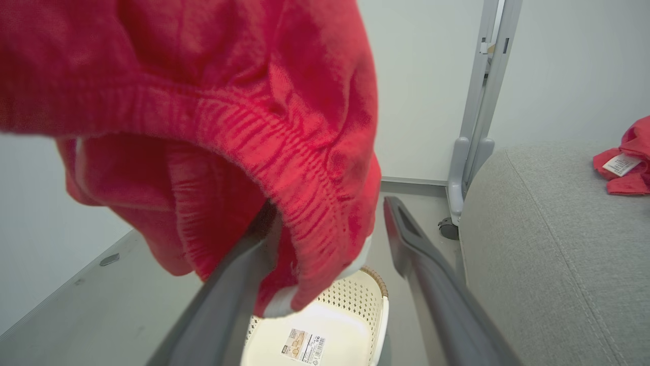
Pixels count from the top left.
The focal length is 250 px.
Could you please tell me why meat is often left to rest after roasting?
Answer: Resting helps the meat keep more of its juices when it is sliced.
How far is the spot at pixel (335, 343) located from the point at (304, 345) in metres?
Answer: 0.065
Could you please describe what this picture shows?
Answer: A gripper's two dark fingers are in front of a red piece of fabric above a cream basket, with a grey upholstered surface to the right.
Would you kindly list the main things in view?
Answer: Red fabric, gripper fingers, cream basket, grey upholstered furniture, caster wheel
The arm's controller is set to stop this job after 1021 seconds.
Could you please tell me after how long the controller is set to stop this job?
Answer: It is set to stop after 1021 seconds.
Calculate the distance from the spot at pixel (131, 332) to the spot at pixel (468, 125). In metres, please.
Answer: 1.044
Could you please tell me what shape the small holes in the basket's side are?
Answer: The small holes look roughly round.
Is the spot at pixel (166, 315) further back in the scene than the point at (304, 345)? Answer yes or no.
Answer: Yes.
